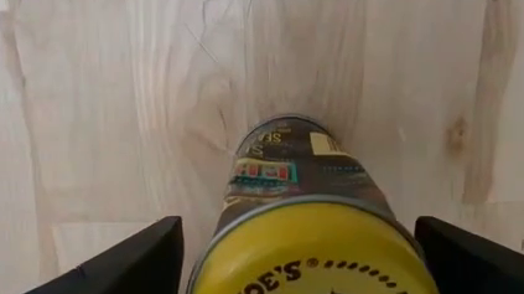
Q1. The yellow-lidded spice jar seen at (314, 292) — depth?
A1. approx. 2.7 in

